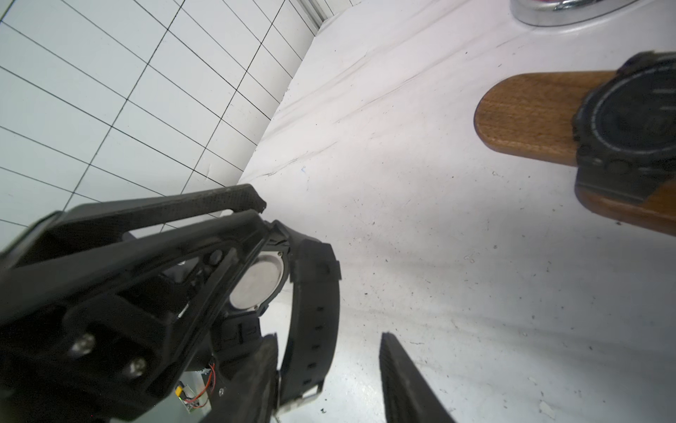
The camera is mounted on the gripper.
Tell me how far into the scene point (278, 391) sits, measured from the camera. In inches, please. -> About 3.4in from the camera.
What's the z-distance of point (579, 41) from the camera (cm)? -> Point (579, 41) sits about 22.8cm away.
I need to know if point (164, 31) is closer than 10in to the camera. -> Nope
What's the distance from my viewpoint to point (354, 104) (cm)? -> Roughly 42.4cm from the viewpoint.
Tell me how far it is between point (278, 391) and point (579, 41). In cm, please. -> About 36.6cm.
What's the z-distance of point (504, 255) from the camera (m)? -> The camera is 0.205m from point (504, 255).
